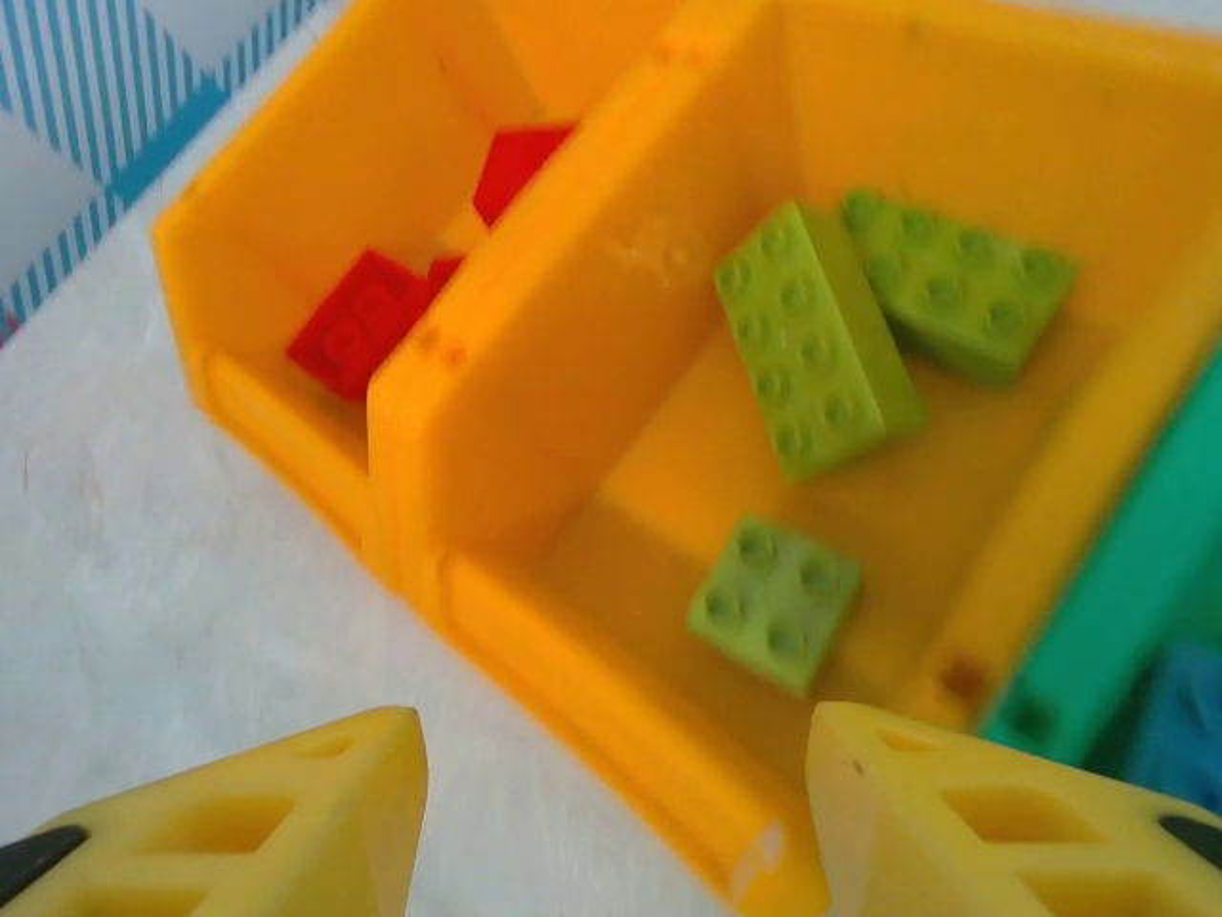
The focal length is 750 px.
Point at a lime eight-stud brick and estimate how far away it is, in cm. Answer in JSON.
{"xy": [812, 335], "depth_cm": 18.5}
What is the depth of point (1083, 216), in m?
0.17
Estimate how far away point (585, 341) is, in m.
0.18
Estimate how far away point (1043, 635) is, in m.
0.10
